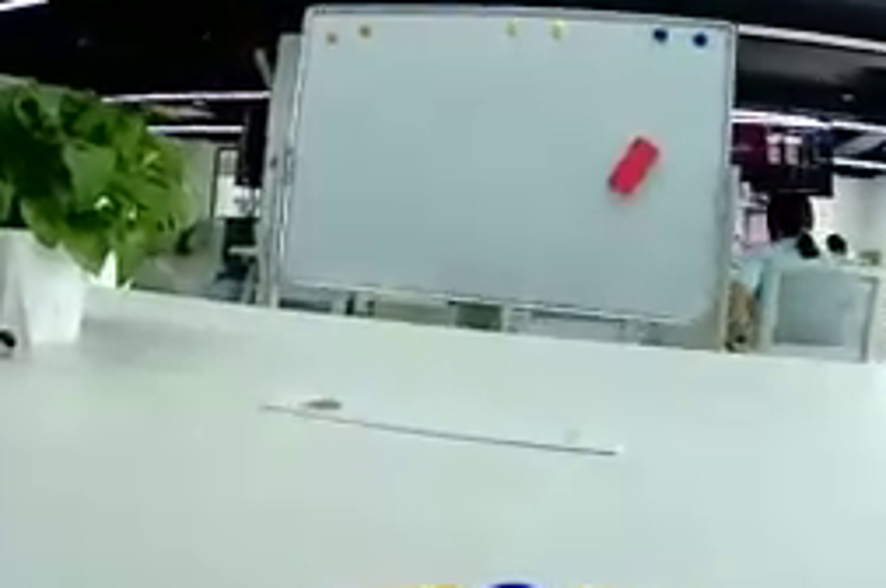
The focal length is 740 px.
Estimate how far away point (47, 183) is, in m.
0.660
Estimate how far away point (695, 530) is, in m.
0.393
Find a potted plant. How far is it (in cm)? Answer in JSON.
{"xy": [47, 176], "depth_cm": 66.1}
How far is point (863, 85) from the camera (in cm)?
522.3
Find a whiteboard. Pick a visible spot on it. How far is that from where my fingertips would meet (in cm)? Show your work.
Where the fingertips would meet: pixel (545, 563), depth: about 12.8 cm
Whiteboard: pixel (457, 134), depth: about 145.3 cm
Forward = object depth - fingertip depth = 145.3 - 12.8 = 132.5 cm
Right of the fingertips: about -6.5 cm
Down from the fingertips: about -31.0 cm
Straight-line distance = sqrt(forward^2 + right^2 + down^2) = sqrt(132.5^2 + (-6.5)^2 + (-31.0)^2) = 136.2 cm
